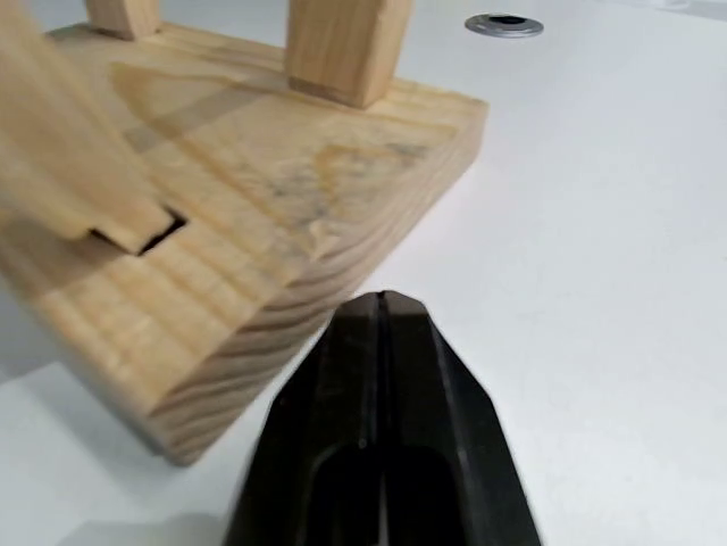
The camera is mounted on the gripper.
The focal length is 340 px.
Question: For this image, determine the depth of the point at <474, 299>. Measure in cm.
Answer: 11.1

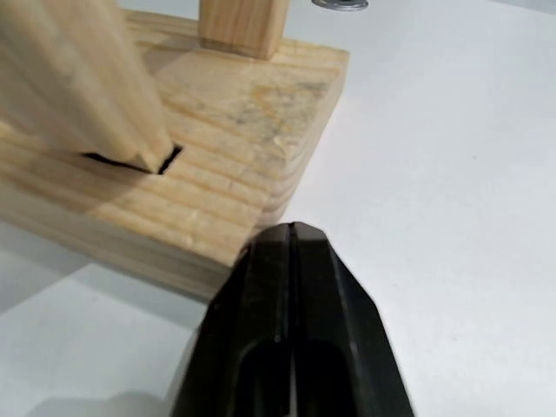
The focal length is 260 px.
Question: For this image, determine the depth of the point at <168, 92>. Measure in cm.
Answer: 11.2

